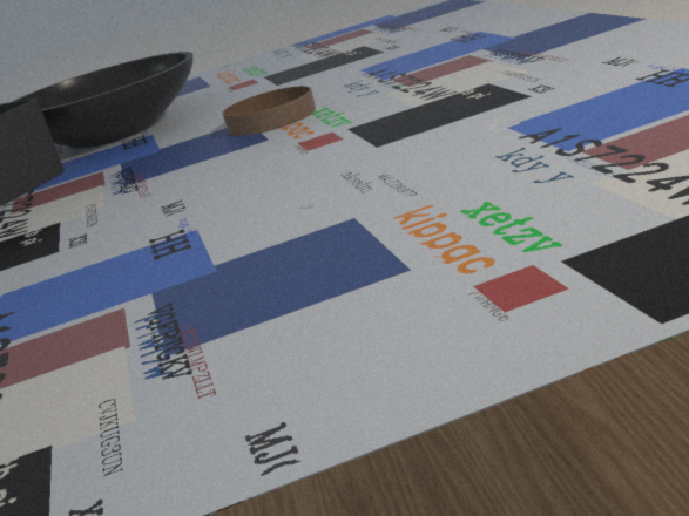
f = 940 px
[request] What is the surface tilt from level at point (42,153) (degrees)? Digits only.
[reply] 90
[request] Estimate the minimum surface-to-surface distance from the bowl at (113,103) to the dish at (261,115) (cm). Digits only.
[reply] 6
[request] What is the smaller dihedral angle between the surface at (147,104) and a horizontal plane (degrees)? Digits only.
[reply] 42
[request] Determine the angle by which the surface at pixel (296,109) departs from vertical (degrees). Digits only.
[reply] 2
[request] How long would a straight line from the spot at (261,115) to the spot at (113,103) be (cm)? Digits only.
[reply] 11
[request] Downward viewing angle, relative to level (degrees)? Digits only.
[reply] 21
